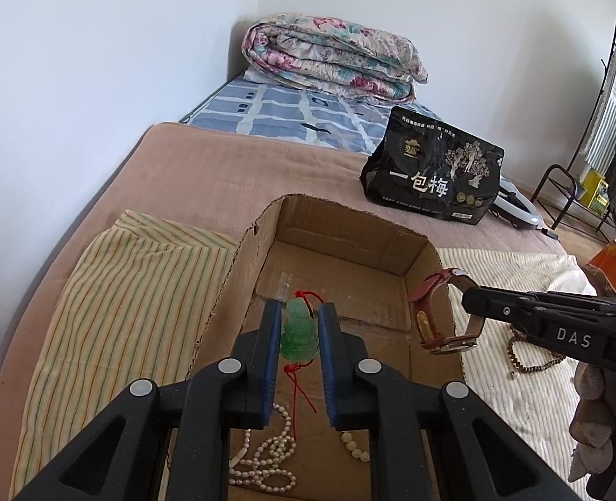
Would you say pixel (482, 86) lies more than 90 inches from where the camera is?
no
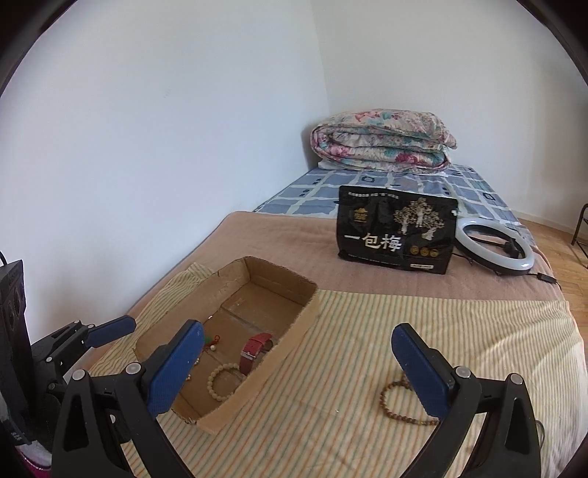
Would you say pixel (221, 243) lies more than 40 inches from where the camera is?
no
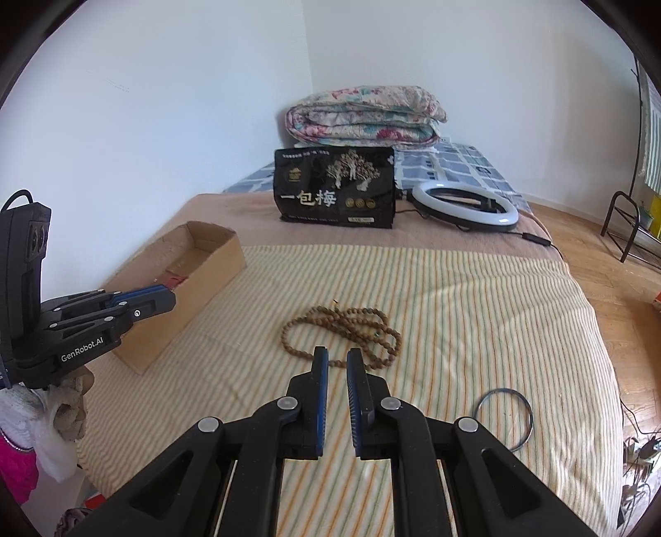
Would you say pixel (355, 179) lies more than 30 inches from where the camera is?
no
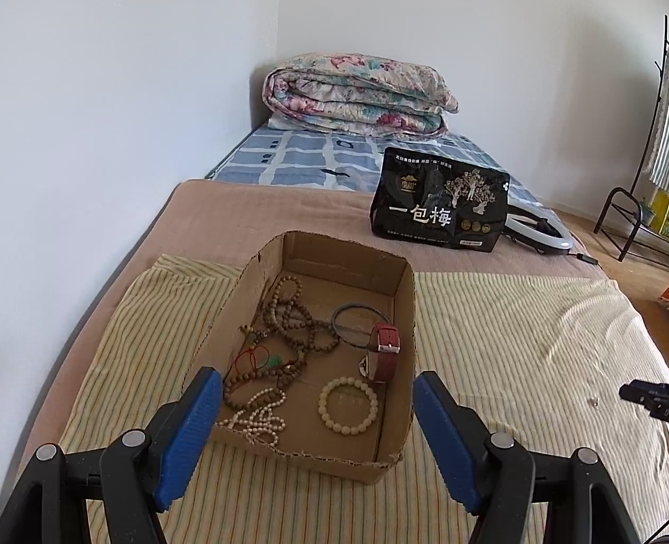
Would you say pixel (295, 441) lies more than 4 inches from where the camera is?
yes
